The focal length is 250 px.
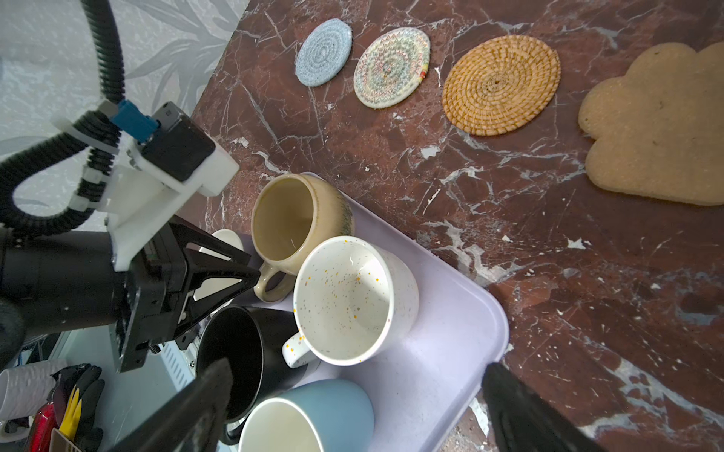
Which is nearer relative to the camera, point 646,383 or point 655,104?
point 646,383

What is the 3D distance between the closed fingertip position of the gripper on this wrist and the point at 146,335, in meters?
0.14

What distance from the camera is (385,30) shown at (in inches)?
14.19

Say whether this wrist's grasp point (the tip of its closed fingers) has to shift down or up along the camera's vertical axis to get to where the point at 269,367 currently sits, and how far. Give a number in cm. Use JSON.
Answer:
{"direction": "down", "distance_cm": 5.5}

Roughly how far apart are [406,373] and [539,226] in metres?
0.18

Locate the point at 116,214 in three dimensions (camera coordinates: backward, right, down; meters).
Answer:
(-0.152, -0.140, -0.007)

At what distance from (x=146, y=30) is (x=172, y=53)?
5.0 cm

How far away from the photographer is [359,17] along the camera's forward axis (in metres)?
0.39

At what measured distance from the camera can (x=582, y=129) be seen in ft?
0.74

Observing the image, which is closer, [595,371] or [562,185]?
[595,371]

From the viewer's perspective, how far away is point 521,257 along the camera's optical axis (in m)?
0.23

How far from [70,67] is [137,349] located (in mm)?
603

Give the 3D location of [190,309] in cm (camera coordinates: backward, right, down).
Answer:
(-19.9, -12.6, 6.0)

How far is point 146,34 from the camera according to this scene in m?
0.52

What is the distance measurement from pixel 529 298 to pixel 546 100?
0.572ft

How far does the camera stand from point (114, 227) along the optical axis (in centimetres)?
15.4

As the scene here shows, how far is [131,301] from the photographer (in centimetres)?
14.5

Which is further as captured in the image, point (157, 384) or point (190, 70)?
point (190, 70)

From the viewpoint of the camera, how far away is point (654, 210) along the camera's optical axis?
0.641ft

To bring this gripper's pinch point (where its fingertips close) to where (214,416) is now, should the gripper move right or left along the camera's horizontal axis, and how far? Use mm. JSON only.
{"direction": "left", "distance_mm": 44}

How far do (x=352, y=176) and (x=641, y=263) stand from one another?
0.28 meters

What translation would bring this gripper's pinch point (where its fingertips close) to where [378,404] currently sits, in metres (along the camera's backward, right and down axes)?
(-0.160, 0.027, 0.115)

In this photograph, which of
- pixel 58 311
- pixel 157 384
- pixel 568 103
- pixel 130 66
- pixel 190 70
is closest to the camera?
pixel 58 311

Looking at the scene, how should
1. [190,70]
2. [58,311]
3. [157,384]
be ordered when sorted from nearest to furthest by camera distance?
1. [58,311]
2. [157,384]
3. [190,70]

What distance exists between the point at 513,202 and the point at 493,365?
0.20 m

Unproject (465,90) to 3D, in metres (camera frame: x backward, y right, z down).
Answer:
(-0.281, 0.124, -0.142)

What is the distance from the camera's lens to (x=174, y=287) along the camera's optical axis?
162mm
